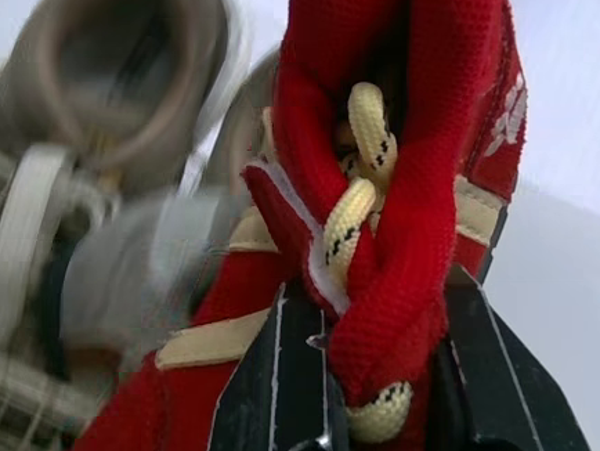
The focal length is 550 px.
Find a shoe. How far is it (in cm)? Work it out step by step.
Pixel: (126, 68)
Opposite edges: (35, 8), (225, 111)
Span in pixels = √((225 − 35)² + (111 − 8)²) = 216 px
True span ≈ 8.5 cm
Distance from the camera = focal length × true span ÷ span in pixels = 550 × 8.5 ÷ 216 = 21.6 cm
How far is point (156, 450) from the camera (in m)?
0.08
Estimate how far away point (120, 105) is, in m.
0.21
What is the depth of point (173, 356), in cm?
9.7
